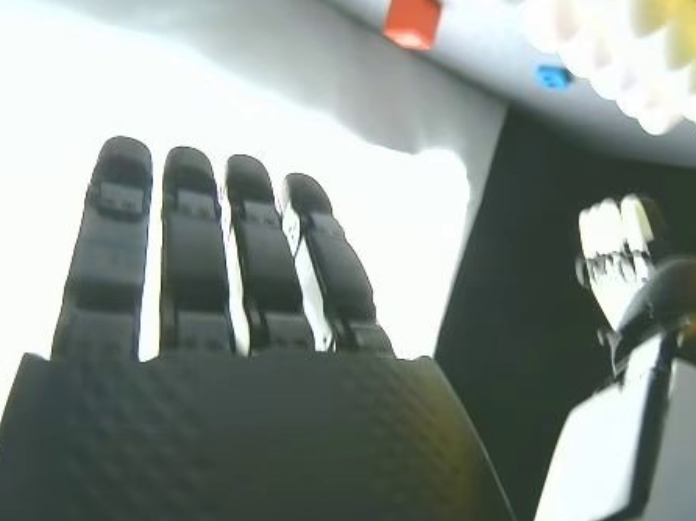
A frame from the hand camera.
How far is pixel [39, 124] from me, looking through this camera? 40.0 cm
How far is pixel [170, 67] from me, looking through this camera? 45.0 cm
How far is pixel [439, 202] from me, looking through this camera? 68.9 cm
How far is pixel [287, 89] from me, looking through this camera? 52.1 cm
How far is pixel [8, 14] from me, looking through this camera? 37.8 cm
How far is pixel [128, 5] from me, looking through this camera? 42.3 cm
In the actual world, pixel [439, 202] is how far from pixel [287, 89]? 26.5 cm
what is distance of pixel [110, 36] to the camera 41.9 cm
